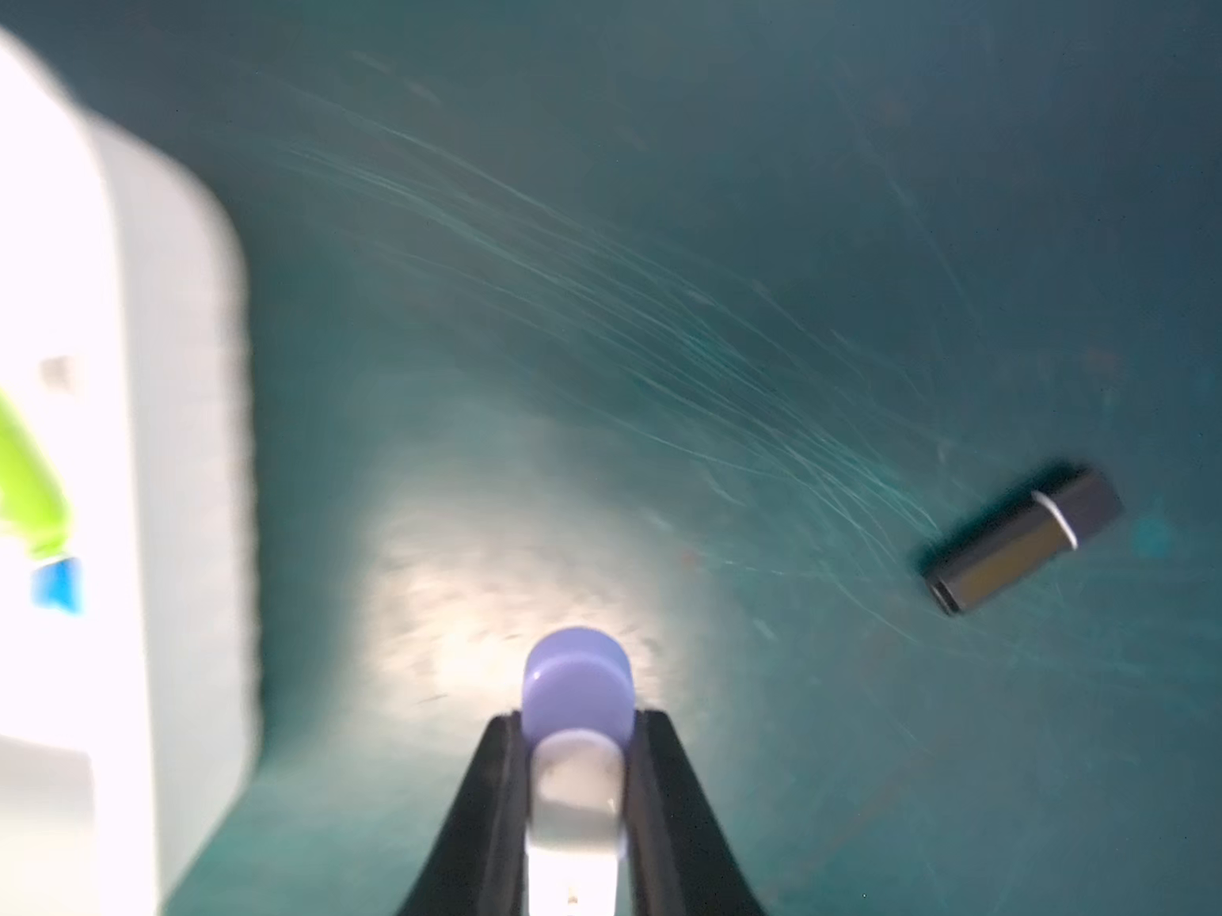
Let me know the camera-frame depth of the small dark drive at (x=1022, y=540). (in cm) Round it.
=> Around 17 centimetres.
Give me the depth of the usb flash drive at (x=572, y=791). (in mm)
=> Around 85 millimetres.
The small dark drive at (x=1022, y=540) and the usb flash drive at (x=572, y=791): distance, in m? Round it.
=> Around 0.17 metres.
